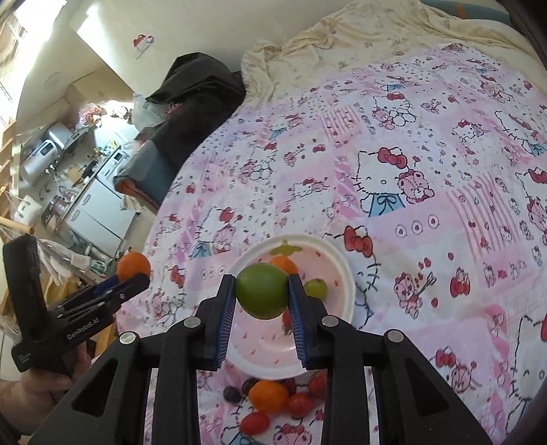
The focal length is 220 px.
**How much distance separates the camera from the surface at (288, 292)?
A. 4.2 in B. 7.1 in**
A

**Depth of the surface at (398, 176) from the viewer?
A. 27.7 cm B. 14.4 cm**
A

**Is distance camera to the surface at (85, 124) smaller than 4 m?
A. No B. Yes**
B

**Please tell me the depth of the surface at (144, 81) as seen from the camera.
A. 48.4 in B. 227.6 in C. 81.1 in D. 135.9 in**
A

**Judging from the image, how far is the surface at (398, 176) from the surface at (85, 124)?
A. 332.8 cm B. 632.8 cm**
A

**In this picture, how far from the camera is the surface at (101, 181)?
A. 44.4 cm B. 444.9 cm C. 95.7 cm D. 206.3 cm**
D

